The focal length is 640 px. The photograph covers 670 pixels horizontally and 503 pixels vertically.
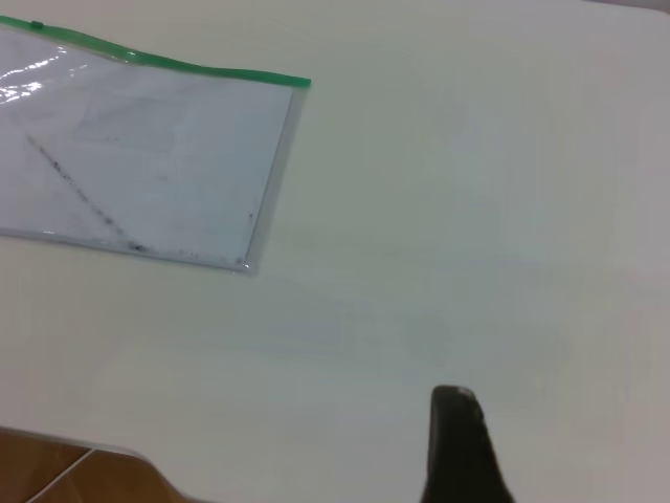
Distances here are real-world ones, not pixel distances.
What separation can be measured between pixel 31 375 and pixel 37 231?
0.13 meters

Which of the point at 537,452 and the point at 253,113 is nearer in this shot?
the point at 537,452

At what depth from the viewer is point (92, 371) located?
502 mm

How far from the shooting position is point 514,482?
455 millimetres

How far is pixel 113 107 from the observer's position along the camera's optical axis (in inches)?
25.07

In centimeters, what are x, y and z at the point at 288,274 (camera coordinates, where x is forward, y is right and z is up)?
(54.5, -3.5, -1.5)

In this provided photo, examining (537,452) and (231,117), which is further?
(231,117)

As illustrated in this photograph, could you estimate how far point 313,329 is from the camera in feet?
1.70

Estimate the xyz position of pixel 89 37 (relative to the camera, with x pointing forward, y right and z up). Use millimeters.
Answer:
(689, -257, 236)

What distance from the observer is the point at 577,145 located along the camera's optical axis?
0.62m

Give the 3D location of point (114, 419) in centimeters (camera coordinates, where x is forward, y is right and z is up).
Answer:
(48.2, -16.1, -12.2)

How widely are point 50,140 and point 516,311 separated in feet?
1.51

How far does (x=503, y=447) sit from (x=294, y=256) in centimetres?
22.7

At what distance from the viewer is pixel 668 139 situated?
0.62 meters

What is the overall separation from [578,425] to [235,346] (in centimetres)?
26.7

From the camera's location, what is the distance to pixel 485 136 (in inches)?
24.53

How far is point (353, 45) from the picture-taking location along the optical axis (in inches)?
27.18

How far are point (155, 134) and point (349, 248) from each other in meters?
0.23

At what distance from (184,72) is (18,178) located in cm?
19.5

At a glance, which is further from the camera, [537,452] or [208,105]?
[208,105]

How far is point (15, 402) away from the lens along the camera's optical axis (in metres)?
0.49
